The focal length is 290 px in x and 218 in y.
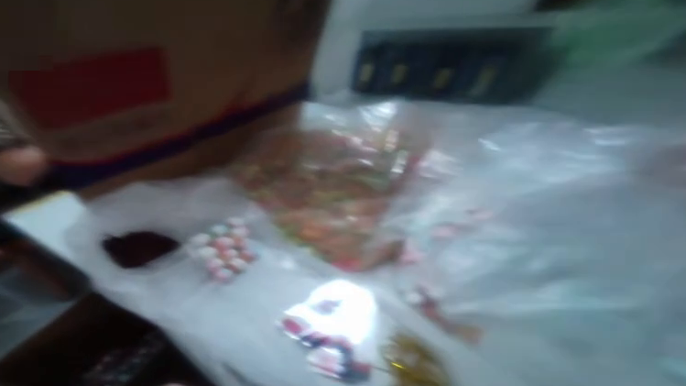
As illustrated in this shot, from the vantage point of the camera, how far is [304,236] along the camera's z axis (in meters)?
0.521

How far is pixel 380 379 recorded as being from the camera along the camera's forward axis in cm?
31.8

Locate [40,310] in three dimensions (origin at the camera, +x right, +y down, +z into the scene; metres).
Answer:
(-1.247, 0.614, 0.833)

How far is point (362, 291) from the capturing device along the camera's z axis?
1.444 feet

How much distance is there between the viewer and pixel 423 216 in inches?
20.99

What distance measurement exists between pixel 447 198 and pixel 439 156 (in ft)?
0.424

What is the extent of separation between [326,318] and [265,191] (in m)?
0.387

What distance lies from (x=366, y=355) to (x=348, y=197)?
1.411 ft

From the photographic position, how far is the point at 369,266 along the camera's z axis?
48.9cm

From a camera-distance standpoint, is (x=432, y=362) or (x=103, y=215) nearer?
(x=432, y=362)

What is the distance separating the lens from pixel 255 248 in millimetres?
490

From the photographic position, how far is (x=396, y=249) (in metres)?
0.499

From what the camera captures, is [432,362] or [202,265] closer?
[432,362]

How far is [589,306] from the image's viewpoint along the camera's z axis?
27.2cm

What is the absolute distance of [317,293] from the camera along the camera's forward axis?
42.2 centimetres

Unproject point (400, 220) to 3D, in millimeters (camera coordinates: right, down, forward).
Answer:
(91, 62, 530)

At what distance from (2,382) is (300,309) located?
0.588m

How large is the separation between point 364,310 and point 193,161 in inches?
19.55

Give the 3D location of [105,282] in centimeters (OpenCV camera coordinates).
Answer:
(-36.1, 17.3, 35.1)

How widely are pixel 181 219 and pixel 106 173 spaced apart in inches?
7.95
